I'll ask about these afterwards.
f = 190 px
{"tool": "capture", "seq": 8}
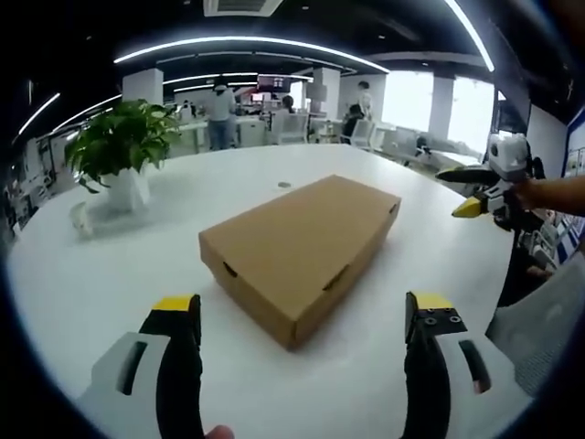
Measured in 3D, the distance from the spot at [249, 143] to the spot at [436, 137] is 4.4 meters.
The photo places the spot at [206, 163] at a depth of 0.8 meters.
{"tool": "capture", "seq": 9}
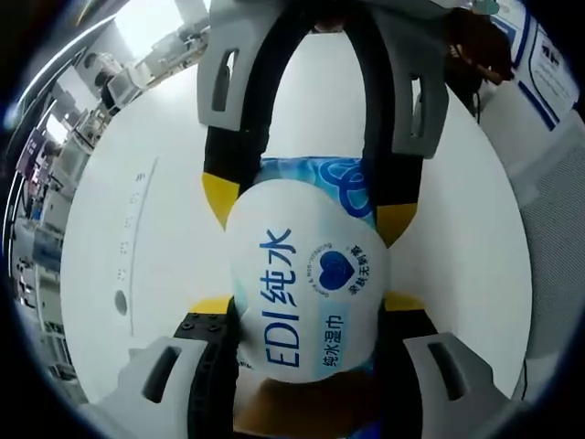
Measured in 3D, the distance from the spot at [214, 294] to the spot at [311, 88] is 0.3 meters.
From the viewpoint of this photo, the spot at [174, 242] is 0.2 meters away.
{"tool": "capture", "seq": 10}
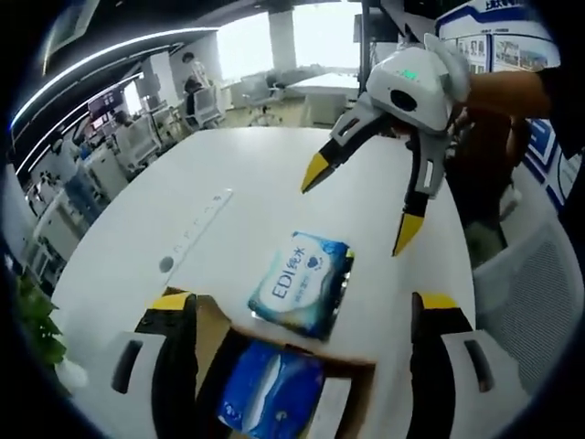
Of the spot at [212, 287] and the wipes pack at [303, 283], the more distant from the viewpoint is the spot at [212, 287].
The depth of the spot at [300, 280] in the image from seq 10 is 0.2 meters.
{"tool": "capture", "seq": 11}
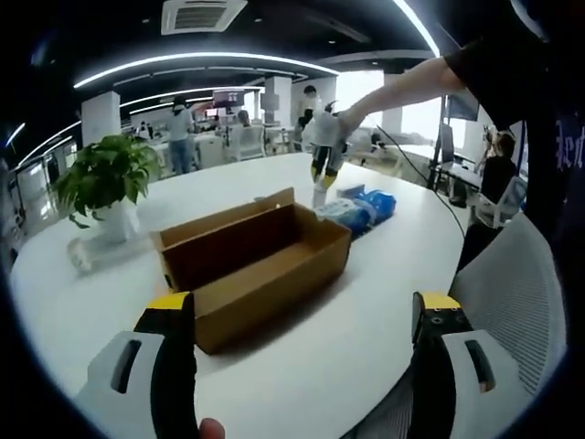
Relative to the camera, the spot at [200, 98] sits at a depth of 5.0 meters.
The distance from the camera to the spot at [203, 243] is 0.3 meters.
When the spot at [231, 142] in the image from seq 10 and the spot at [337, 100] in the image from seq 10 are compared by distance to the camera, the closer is the spot at [231, 142] in the image from seq 10.
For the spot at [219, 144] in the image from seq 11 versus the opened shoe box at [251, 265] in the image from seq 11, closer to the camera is the opened shoe box at [251, 265] in the image from seq 11.
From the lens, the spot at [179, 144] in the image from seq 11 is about 2.2 meters away.
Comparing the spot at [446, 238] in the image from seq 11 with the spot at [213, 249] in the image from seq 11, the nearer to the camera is the spot at [213, 249] in the image from seq 11.
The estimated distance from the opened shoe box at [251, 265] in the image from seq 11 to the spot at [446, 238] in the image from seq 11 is 0.5 meters.
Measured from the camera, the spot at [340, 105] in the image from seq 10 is 2.1 meters away.
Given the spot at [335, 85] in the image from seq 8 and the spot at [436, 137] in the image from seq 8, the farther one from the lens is the spot at [335, 85] in the image from seq 8.
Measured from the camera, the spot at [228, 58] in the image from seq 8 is 4.0 meters away.
